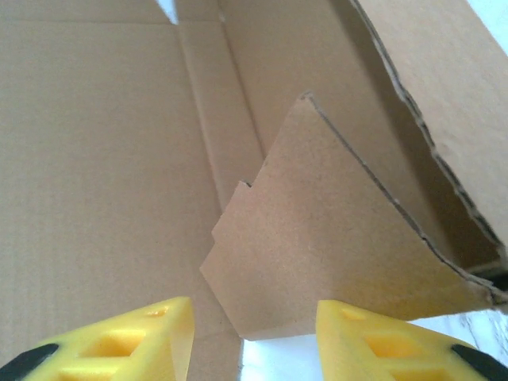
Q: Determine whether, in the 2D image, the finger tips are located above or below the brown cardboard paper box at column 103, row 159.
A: In the 2D image, the finger tips are below the brown cardboard paper box at column 103, row 159.
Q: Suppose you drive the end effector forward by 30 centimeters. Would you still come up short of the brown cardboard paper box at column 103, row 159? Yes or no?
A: no
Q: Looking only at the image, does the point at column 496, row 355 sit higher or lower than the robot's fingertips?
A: In the image, the point at column 496, row 355 appears lower than the robot's fingertips.
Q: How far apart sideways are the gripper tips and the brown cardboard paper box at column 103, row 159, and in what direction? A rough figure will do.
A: That's 11 centimeters to the left.
